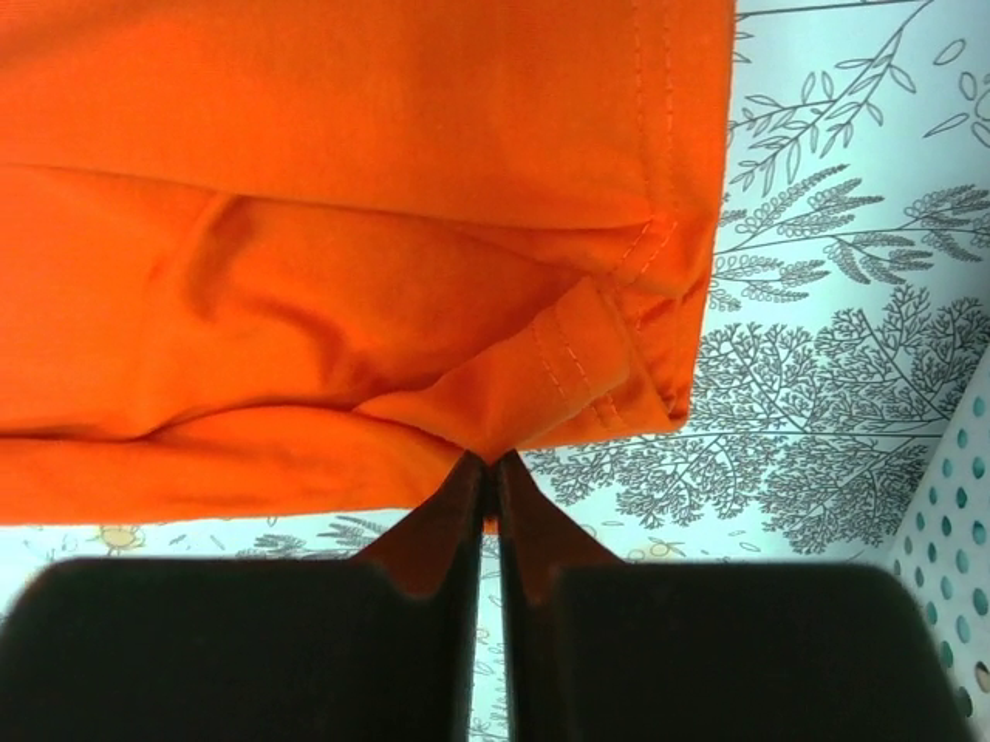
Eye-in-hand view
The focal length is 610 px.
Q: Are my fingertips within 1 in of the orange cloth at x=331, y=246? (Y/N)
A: N
